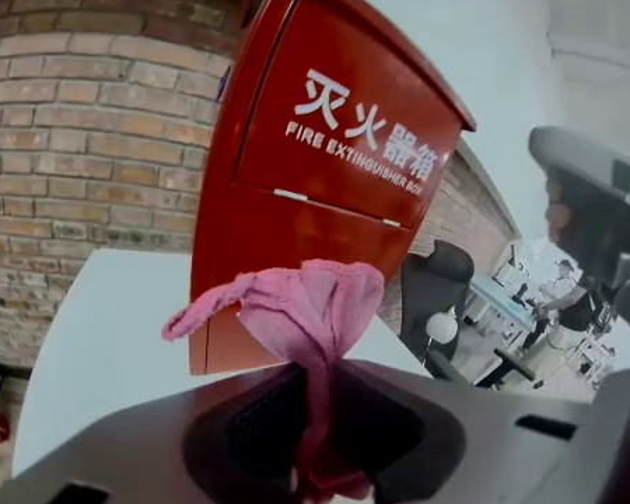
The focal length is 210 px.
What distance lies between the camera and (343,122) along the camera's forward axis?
0.625 feet

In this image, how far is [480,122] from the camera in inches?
26.58

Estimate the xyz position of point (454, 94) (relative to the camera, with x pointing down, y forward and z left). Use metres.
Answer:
(-0.215, 0.215, -0.188)

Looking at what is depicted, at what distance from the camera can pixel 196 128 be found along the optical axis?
1.420 ft

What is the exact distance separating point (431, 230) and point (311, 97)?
1185 mm

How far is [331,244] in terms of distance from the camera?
26.6cm

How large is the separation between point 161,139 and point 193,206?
0.193 metres

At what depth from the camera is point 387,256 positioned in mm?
336

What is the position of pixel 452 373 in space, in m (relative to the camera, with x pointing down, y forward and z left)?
(0.369, 0.516, -0.422)

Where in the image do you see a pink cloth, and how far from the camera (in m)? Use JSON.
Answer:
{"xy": [307, 307], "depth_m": 0.101}

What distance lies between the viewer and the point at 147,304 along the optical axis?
1.190 feet

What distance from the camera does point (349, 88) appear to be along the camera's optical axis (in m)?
0.174

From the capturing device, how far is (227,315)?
250mm

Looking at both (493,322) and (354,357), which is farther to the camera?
(493,322)

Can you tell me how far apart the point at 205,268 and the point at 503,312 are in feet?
7.182

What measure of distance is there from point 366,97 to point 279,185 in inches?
5.06

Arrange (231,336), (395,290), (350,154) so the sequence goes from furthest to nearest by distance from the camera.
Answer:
(395,290) > (231,336) > (350,154)

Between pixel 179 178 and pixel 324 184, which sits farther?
pixel 179 178
